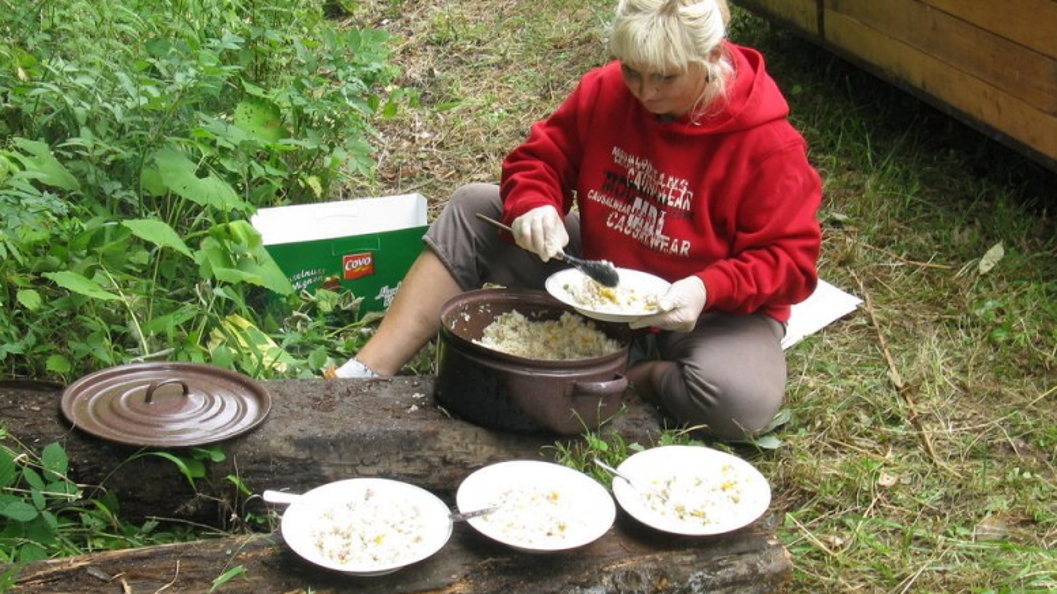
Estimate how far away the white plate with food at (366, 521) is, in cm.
250.8
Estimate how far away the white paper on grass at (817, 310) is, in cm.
379.3
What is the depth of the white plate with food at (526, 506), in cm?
262.3
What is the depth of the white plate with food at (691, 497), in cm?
270.3
